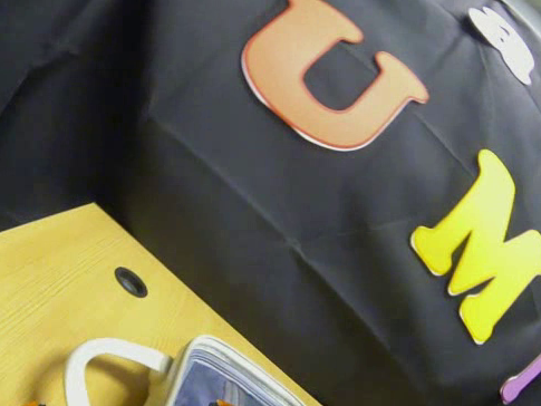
Work out how far the spot at [2, 117] is from the spot at [18, 45].
a: 7.1cm
b: 13.5cm
b
Work out how far the spot at [128, 321] is from the spot at [20, 357].
a: 26.8cm
b: 15.3cm
b
Work out how far the spot at [296, 315] is from the spot at [288, 302].
a: 1.4cm
b: 3.0cm
b
Give me the range from the camera to the spot at [18, 45].
a: 21.1cm
b: 65.2cm
c: 37.1cm
c
